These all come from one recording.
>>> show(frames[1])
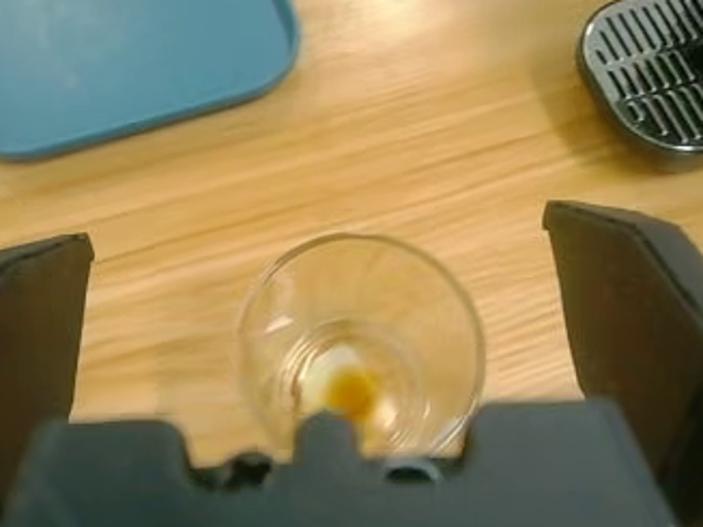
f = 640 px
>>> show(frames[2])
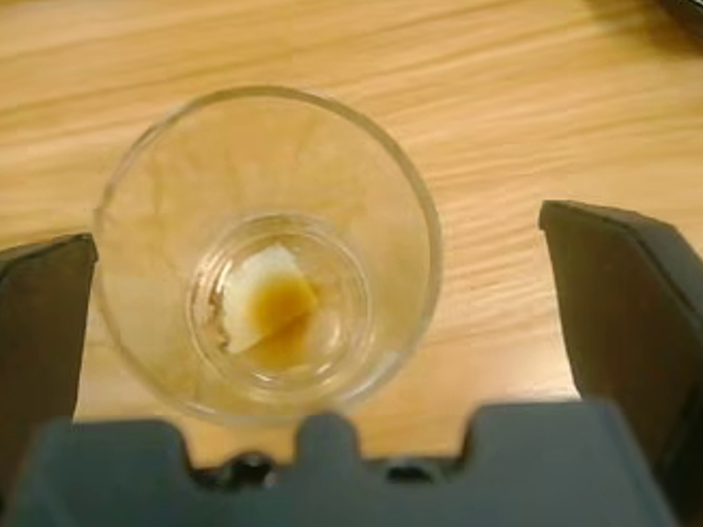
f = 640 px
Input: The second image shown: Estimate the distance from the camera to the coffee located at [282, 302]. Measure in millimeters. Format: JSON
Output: {"result_mm": 201}
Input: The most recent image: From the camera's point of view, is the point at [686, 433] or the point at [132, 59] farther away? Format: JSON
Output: {"result": "point at [132, 59]"}
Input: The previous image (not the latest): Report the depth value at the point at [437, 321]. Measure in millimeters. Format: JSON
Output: {"result_mm": 269}
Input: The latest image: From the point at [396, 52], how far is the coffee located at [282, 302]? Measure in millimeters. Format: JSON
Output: {"result_mm": 98}
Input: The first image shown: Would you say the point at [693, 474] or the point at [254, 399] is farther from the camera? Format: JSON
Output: {"result": "point at [254, 399]"}
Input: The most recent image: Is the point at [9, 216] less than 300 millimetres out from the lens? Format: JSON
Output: {"result": true}
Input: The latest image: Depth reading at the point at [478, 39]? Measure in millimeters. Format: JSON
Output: {"result_mm": 232}
